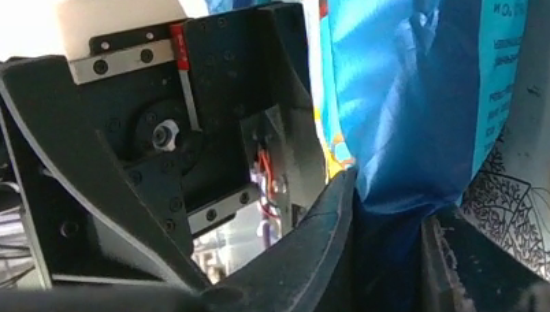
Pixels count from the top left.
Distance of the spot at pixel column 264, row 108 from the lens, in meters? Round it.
0.29m
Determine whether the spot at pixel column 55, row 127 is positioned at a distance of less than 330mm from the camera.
yes
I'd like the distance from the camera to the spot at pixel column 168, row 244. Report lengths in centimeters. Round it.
21cm
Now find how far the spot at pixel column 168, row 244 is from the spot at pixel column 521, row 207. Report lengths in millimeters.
115mm
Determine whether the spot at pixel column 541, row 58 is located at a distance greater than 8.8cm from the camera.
yes
